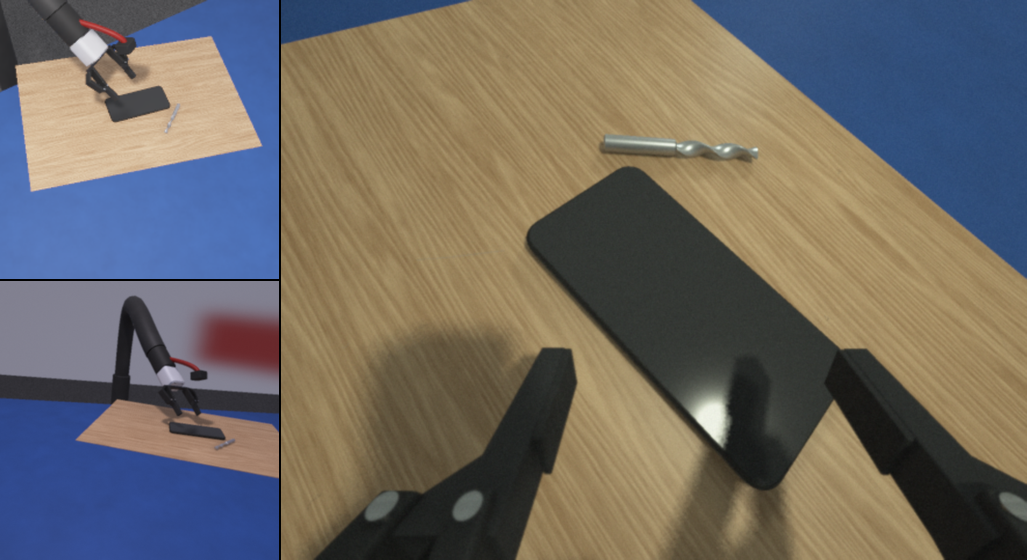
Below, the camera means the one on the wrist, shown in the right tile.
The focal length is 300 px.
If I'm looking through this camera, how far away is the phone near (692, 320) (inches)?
5.3 inches

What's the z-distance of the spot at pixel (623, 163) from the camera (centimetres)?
17.5 centimetres

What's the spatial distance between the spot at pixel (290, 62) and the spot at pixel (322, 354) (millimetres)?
181 millimetres

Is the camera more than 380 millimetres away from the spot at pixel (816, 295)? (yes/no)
no

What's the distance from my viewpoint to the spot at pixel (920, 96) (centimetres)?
24.6 centimetres

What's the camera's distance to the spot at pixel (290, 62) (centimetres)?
17.1 centimetres

